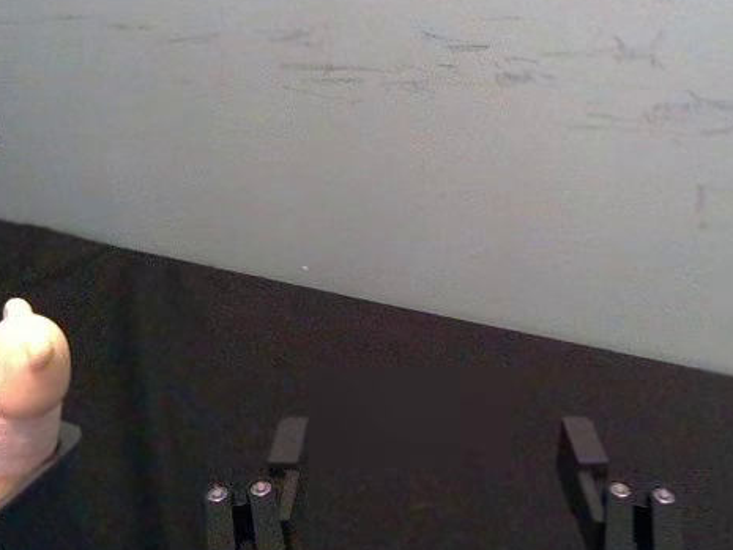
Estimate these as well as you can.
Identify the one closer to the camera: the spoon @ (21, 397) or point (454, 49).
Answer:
Should be the spoon @ (21, 397).
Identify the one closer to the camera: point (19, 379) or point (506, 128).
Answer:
Should be point (19, 379).
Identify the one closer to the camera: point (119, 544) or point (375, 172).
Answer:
Should be point (119, 544).
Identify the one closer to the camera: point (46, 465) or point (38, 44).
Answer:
Should be point (46, 465).
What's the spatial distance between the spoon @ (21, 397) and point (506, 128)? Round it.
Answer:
I'd say 30 cm.
